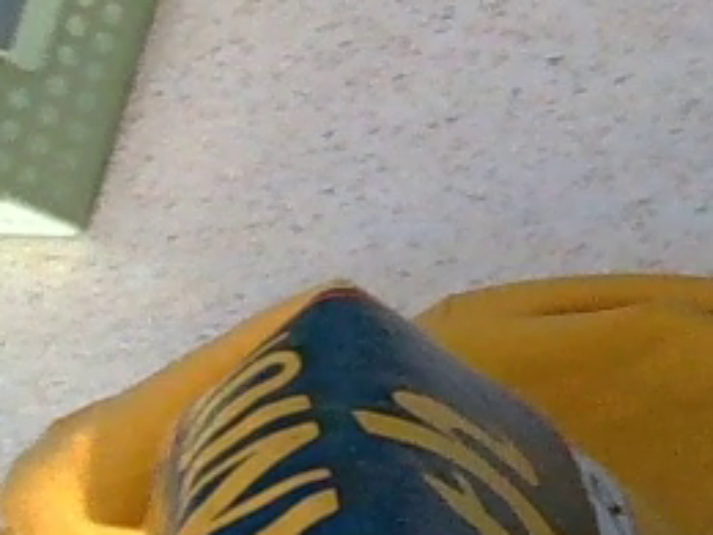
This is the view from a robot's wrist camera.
**What's the depth to the spot at pixel (x=670, y=478)? Answer in a sentence.**
From the viewpoint of this photo, the spot at pixel (x=670, y=478) is 0.282 meters away.

**Need the closer of the spot at pixel (x=368, y=242) and the spot at pixel (x=47, y=209) to the camera. Answer in a sentence.**
Of the two, the spot at pixel (x=368, y=242) and the spot at pixel (x=47, y=209), the one nearest the camera is the spot at pixel (x=368, y=242).

**Is the spot at pixel (x=481, y=481) or is the spot at pixel (x=494, y=144) the farther one from the camera? Answer in a sentence.**
Depth comparison of the spot at pixel (x=481, y=481) and the spot at pixel (x=494, y=144): the farther is the spot at pixel (x=494, y=144).

**Range to the spot at pixel (x=133, y=374)? Answer in a sentence.**
From the lens, the spot at pixel (x=133, y=374) is about 0.472 meters away.

**how far away is the spot at pixel (x=275, y=234) from the camera in this shot
Answer in a sentence.**
The scene depth at the spot at pixel (x=275, y=234) is 0.444 meters.

**The spot at pixel (x=494, y=144) and the spot at pixel (x=133, y=374): distance? Answer in a sentence.**
The straight-line distance between the spot at pixel (x=494, y=144) and the spot at pixel (x=133, y=374) is 0.191 meters.

